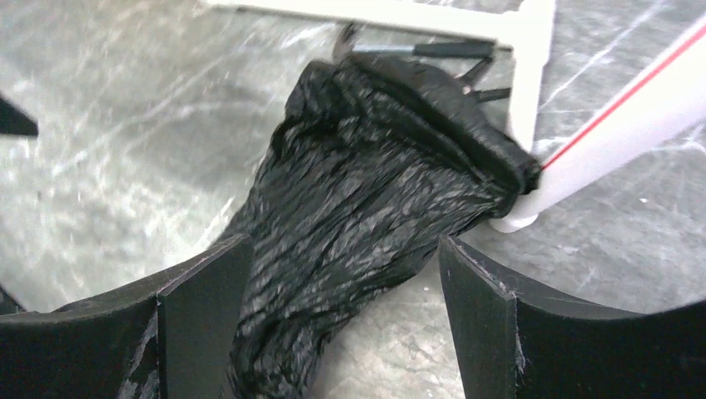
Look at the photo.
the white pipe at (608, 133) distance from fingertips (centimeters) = 11.7
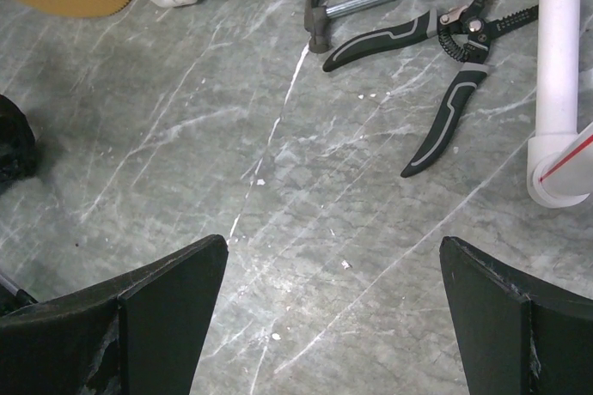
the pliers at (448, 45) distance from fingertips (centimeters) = 22.1
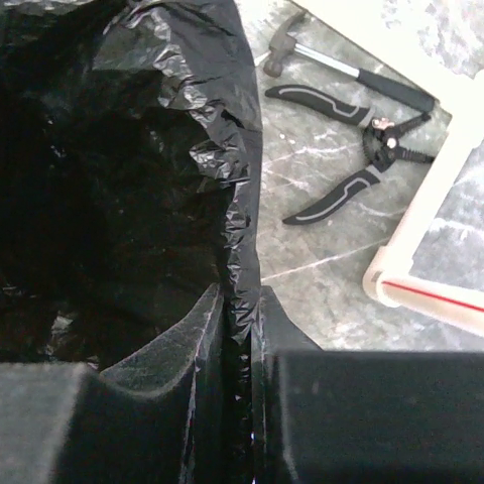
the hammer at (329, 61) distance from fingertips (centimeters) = 32.6
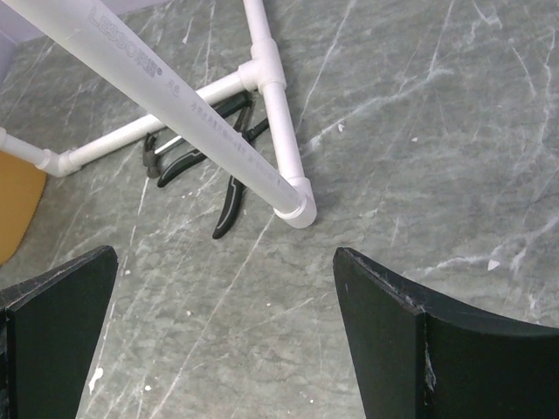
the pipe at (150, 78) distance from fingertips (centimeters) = 9.4
